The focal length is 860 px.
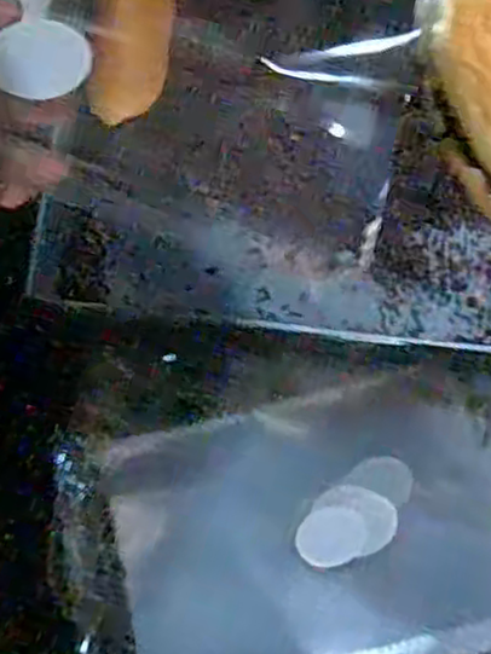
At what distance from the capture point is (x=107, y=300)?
1.722 feet

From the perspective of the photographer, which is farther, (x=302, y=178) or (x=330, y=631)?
(x=302, y=178)

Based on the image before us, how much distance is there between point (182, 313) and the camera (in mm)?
539

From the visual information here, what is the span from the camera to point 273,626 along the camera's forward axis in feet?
1.704

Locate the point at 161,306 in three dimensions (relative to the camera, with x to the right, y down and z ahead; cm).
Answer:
(-5.2, -1.4, 53.6)

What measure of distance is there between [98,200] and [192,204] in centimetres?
6.2

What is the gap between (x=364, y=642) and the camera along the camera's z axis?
51.8 centimetres

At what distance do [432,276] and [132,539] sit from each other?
242mm

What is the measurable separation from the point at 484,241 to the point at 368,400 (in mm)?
128

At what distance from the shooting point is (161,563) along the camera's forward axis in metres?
0.519

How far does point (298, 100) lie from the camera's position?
1.871ft

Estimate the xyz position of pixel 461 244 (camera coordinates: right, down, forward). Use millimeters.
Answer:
(140, -54, 555)

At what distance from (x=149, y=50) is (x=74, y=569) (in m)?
0.313

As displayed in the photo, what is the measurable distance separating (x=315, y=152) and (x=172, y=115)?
0.329 ft

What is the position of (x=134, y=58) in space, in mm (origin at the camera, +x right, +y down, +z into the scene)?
(-71, -172, 531)

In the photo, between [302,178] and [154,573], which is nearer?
[154,573]

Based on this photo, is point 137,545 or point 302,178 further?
point 302,178

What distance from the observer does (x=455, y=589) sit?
515 mm

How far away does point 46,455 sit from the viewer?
1.664 feet

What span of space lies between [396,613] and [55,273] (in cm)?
27.4

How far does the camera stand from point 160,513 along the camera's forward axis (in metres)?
0.523
